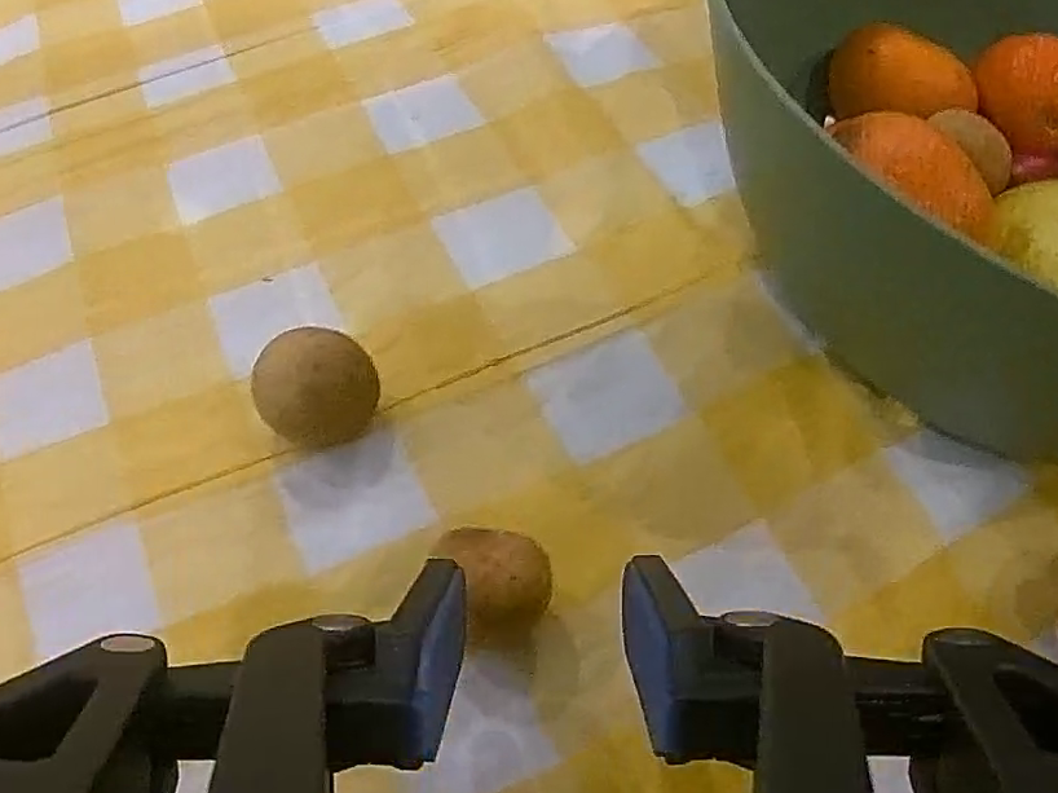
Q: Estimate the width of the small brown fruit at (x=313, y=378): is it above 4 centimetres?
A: no
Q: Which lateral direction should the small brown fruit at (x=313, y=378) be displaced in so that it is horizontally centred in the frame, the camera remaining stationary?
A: right
